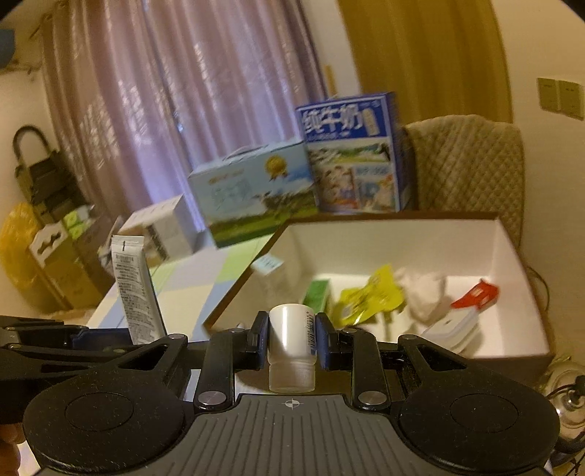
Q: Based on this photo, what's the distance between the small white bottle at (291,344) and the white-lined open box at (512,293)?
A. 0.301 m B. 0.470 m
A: A
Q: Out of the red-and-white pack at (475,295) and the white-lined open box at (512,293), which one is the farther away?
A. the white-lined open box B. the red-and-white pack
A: B
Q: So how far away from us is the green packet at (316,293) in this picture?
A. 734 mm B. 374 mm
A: B
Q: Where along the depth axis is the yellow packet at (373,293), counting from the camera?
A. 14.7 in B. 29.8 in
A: A
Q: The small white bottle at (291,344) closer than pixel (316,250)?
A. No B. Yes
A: B
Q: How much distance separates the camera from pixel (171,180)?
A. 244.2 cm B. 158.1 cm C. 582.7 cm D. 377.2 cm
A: B
